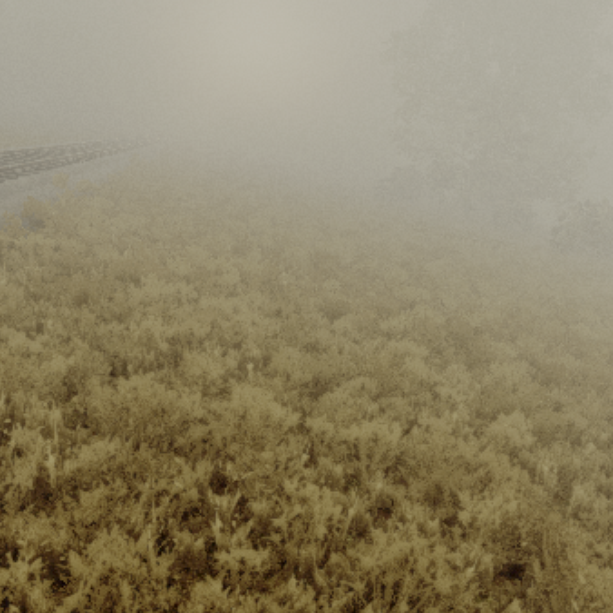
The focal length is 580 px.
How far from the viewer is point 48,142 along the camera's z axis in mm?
33352

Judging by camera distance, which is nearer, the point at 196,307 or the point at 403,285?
the point at 196,307

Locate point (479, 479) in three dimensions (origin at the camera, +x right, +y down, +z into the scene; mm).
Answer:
(1740, 1733, 5756)

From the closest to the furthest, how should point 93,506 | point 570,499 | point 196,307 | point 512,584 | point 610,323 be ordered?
point 93,506
point 512,584
point 570,499
point 196,307
point 610,323

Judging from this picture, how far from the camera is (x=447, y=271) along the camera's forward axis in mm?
16435

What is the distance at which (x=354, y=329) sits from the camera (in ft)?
33.1

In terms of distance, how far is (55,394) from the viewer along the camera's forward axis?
626 centimetres

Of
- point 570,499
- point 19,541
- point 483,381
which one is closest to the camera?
point 19,541

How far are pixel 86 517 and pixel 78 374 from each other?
2.71 meters

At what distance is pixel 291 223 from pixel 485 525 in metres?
16.2

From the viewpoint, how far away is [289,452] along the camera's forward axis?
5667 millimetres

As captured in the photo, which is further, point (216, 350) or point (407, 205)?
point (407, 205)

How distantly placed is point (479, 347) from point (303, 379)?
3709 mm

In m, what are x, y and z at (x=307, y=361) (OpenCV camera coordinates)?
(0.02, 0.73, 7.64)

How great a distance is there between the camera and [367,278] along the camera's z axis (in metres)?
14.6

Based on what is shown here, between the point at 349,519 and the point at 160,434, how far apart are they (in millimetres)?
2016

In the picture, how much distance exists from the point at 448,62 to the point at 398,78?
18.9 feet

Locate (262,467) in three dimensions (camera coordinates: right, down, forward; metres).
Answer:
(-0.38, 1.39, 5.04)

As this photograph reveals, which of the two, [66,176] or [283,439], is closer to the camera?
[283,439]

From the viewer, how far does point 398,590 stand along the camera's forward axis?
4325mm

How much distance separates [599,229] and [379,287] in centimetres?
1972
